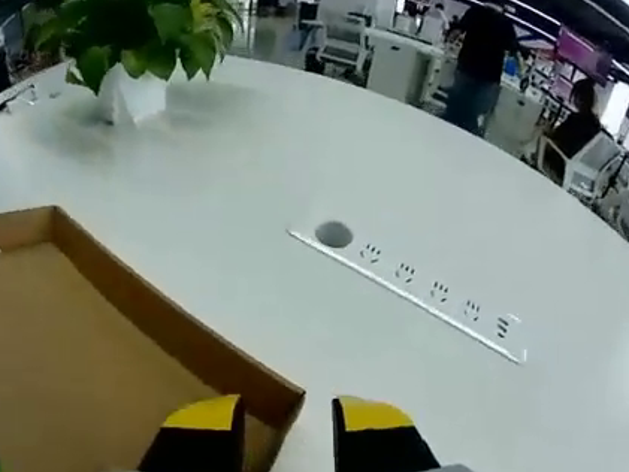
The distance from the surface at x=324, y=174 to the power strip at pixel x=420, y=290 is two hundred twelve millimetres.
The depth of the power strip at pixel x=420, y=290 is three hundred five millimetres.
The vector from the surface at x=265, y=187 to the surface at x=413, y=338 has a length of two hundred forty-nine millimetres.
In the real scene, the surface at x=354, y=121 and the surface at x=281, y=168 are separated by two hundred fifty-five millimetres, point to point.
